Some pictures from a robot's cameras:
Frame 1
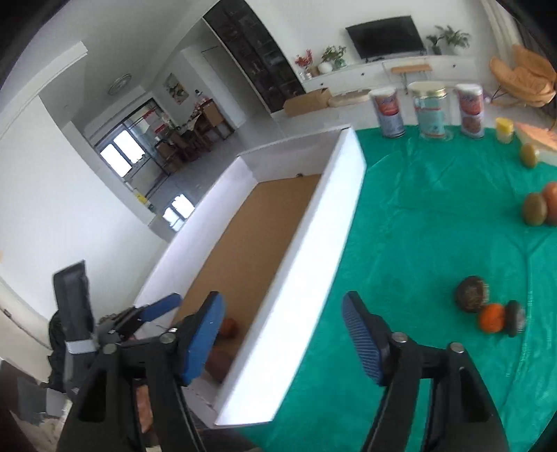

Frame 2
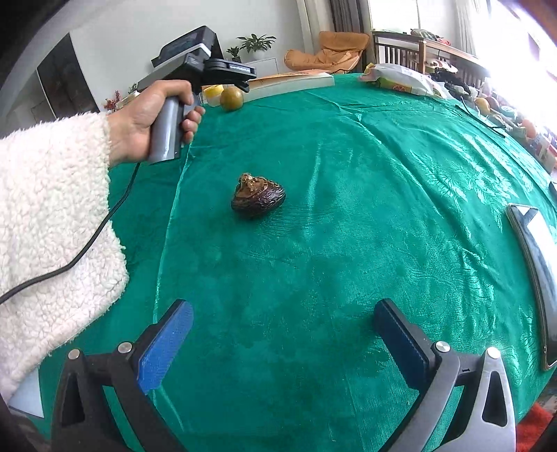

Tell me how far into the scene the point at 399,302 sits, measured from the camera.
About 0.110 meters.
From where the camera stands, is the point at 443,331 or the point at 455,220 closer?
The point at 443,331.
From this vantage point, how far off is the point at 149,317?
About 0.131 meters.
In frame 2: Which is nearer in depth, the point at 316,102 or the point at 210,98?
The point at 316,102.
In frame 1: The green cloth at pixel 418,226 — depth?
About 0.256 meters.
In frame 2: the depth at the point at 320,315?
About 0.116 meters.
